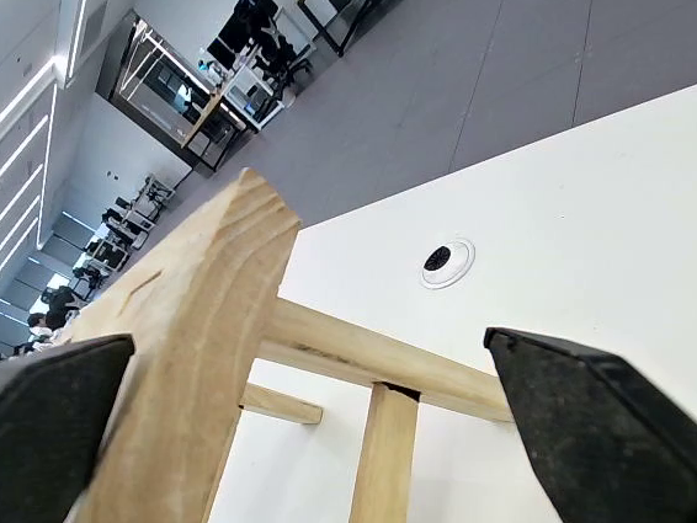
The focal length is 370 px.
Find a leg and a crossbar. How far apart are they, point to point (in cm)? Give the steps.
Leg: at (377, 479), depth ≈ 16.0 cm
Crossbar: at (365, 356), depth ≈ 14.6 cm
Gap in the image plane ≈ 5.5 cm
Depth gap = 16.0 − 14.6 = 1.4 cm
Distance = √(gap in the image plane² + depth gap²) = √(5.5² + 1.4²) = 5.7 cm
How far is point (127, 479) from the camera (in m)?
0.075
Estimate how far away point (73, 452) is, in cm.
7.0
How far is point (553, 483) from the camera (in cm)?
7.4
